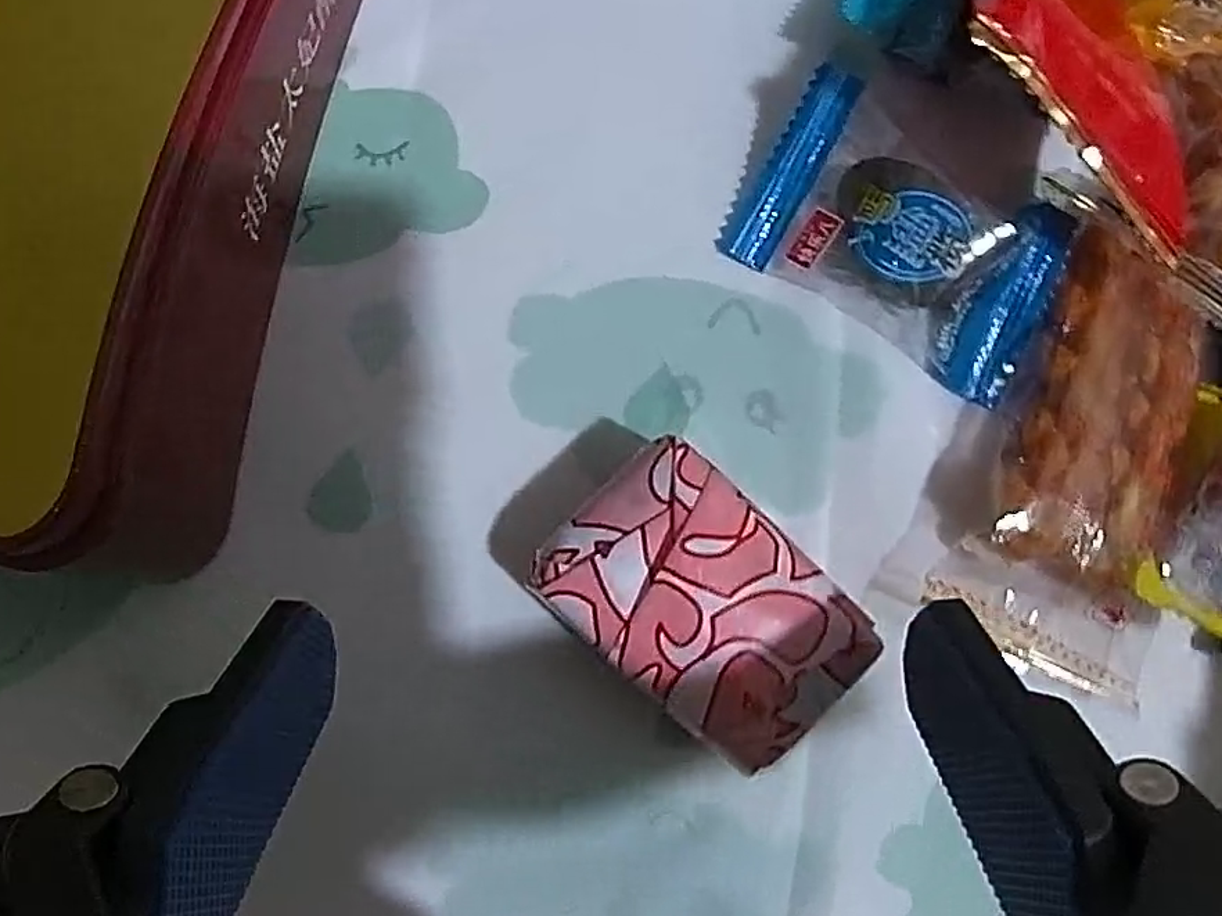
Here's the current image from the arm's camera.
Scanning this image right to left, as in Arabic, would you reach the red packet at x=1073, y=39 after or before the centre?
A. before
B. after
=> A
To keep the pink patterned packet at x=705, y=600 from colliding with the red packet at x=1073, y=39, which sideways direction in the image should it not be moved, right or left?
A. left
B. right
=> B
